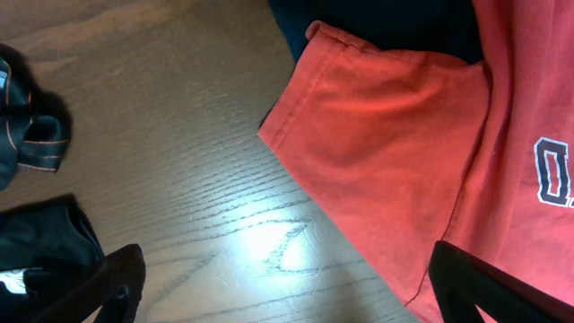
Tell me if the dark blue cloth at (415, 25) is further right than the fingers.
Yes
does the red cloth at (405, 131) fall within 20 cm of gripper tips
Yes
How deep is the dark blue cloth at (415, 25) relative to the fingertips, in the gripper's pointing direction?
Approx. 0.142 m
